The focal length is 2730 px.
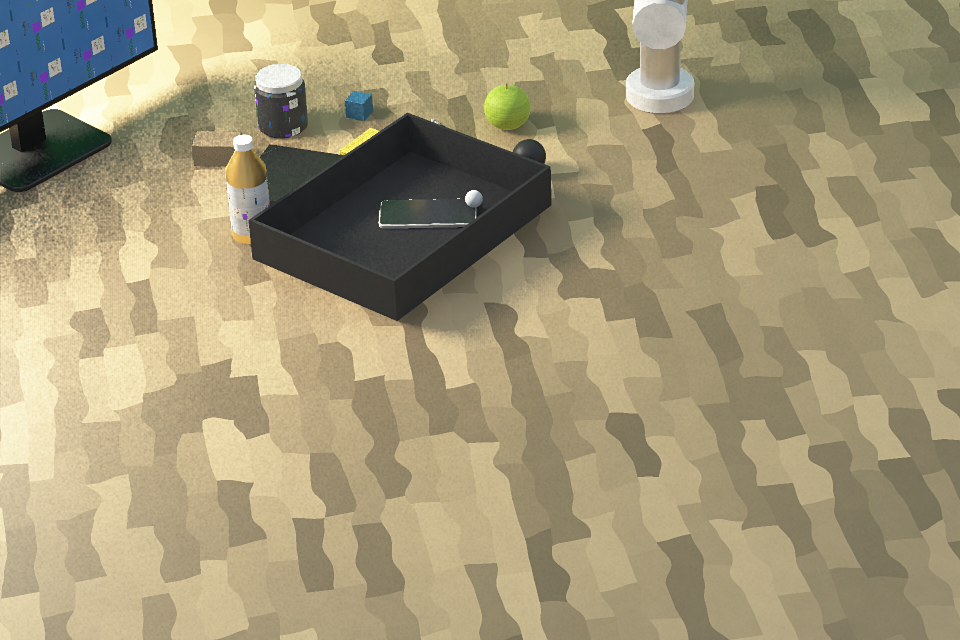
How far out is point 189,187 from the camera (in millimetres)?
4560

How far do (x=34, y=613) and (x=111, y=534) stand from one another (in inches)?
7.25

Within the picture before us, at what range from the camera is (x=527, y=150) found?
4.520m

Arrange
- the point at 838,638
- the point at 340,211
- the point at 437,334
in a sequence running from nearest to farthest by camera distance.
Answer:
1. the point at 838,638
2. the point at 437,334
3. the point at 340,211

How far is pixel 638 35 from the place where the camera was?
4.619 m

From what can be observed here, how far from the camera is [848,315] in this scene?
164.98 inches

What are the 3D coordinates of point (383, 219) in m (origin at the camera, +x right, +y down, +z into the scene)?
(-0.157, -0.163, 4.438)

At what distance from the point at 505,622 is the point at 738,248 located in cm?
95.3

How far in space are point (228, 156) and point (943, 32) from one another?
1.309 m

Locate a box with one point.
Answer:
(213,148)

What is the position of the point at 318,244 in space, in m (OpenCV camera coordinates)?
(-0.260, -0.122, 4.400)

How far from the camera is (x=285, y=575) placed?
3740 millimetres

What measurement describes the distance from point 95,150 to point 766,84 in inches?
45.92

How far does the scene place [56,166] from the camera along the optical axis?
461.1cm

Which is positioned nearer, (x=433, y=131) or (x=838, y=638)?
(x=838, y=638)

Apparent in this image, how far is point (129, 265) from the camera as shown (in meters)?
4.376

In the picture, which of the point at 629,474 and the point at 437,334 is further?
the point at 437,334

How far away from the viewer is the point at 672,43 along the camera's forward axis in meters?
4.622

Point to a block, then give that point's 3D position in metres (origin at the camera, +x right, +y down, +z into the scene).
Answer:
[359, 105], at (-0.207, -0.369, 4.698)
